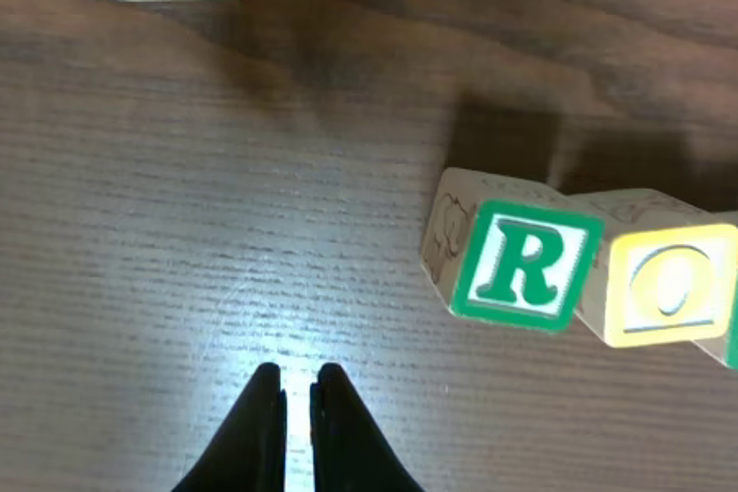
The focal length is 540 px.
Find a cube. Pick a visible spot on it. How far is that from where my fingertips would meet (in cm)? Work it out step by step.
Where the fingertips would meet: pixel (288, 394), depth ≈ 9.5 cm
Cube: pixel (660, 287), depth ≈ 12.4 cm
Ahead = object depth - fingertip depth = 12.4 - 9.5 = 2.9 cm
Right of the fingertips ≈ 8.7 cm
Down from the fingertips ≈ -1.4 cm
Straight-line distance = √(ahead² + right² + down²) = √(2.9² + 8.7² + (-1.4)²) = 9.3 cm
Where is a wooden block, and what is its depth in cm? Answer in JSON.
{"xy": [507, 245], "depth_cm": 12.1}
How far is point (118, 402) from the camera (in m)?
0.167
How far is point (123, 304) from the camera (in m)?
0.157
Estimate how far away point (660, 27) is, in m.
0.136
